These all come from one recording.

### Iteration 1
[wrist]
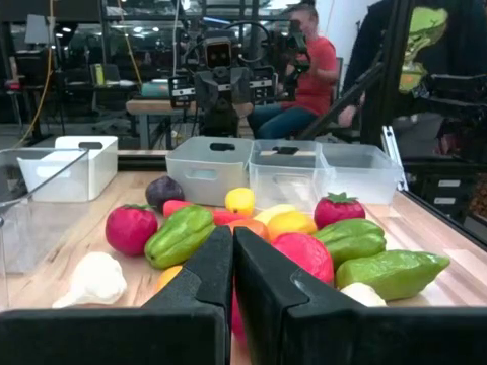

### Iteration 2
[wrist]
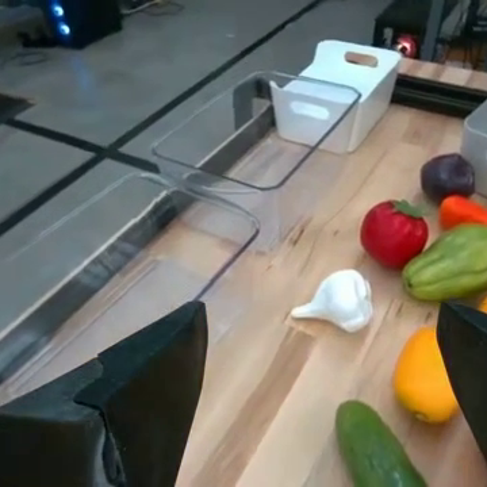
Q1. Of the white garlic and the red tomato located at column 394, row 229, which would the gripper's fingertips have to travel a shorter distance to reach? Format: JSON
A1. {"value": "white garlic"}

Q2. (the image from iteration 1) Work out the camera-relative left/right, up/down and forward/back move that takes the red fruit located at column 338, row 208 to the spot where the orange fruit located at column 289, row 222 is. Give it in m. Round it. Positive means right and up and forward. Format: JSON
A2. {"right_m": -0.07, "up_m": -0.02, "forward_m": -0.02}

